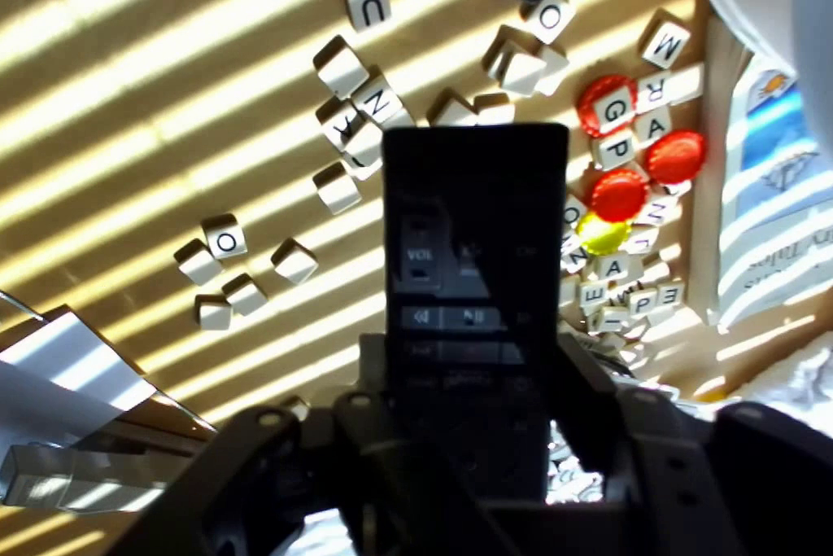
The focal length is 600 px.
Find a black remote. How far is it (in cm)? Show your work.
Location: (472, 177)
Opposite edges: (387, 312), (556, 312)
Apparent span = 556 - 387 = 169 px
Physical span ≈ 4.1 cm
Distance = focal length · physical span / apparent span = 600 · 4.1 / 169 = 14.6 cm
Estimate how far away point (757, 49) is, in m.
0.30
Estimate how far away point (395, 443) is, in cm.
10.3
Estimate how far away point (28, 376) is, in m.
0.36
